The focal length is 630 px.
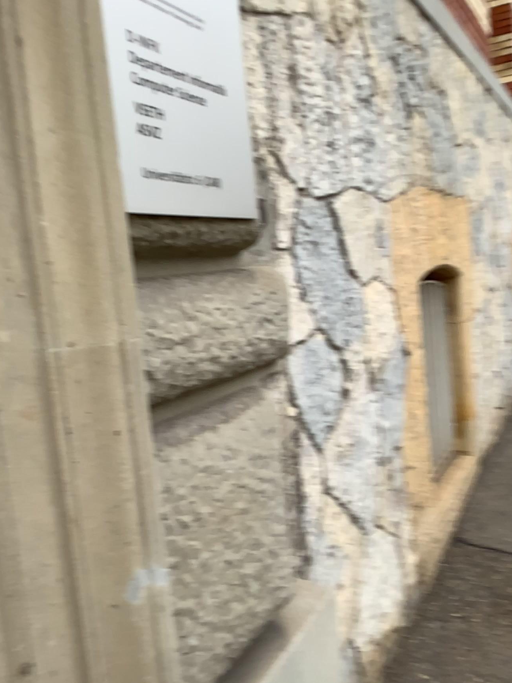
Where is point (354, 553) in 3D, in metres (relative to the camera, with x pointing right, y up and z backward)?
(0.29, -0.62, -1.85)

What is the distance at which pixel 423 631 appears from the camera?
2.21m

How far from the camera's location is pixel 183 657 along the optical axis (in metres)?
0.97

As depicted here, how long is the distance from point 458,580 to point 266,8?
7.16 ft

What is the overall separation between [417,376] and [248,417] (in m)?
1.45

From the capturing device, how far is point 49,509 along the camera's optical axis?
71cm

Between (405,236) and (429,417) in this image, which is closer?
(405,236)

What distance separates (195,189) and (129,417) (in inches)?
16.9

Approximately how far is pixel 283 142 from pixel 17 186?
94cm

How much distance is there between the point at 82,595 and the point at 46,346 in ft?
0.97

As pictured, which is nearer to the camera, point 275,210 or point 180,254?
point 180,254

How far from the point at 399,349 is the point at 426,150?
95 centimetres

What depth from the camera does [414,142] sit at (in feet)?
8.32

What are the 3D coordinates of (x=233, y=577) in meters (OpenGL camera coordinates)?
(-0.04, -0.41, -1.10)

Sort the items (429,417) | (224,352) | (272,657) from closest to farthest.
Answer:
(224,352), (272,657), (429,417)

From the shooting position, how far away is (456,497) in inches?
119

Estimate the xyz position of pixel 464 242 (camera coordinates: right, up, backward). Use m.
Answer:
(1.11, 0.53, -3.33)

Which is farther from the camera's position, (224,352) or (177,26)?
(224,352)

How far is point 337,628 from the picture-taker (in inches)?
64.8

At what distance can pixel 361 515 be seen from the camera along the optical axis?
6.27 feet

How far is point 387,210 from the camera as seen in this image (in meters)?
2.22

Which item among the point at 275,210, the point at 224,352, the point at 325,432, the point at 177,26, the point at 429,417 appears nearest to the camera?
the point at 177,26

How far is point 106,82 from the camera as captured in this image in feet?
2.40
